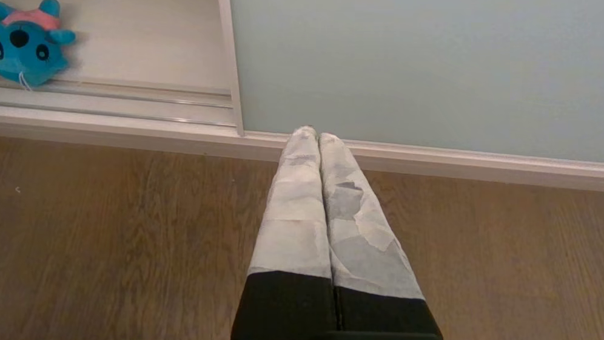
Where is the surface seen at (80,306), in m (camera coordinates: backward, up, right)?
(-0.628, -0.226, -0.367)

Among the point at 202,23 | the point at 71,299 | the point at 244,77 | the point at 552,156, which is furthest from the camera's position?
the point at 202,23

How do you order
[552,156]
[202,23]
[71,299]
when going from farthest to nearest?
[202,23]
[552,156]
[71,299]

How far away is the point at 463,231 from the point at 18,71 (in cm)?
84.5

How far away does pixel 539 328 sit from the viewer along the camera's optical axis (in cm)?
67.7

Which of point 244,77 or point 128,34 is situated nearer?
point 244,77

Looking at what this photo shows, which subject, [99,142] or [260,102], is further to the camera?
[99,142]

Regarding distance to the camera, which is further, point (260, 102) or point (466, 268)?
point (466, 268)

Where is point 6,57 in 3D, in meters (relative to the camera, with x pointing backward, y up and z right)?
(-0.634, 0.193, -0.507)

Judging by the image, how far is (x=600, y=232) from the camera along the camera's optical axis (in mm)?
763

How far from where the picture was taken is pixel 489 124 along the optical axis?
62.9 centimetres

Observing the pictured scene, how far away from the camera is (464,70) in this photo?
52.3 centimetres

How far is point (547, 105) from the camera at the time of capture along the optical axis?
58.2cm

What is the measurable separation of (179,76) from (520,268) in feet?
2.361

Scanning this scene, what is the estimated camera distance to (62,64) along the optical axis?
2.255 feet

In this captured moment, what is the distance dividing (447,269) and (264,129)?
406mm

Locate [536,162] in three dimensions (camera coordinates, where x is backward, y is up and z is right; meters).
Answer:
(-0.719, 0.014, 0.418)

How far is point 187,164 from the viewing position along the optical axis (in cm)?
74.7

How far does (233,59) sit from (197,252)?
34.9 centimetres

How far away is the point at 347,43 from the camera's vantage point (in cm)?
49.1

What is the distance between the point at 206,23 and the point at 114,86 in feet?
0.747

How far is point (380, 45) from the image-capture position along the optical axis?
0.491 meters

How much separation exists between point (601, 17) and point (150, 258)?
0.715 meters
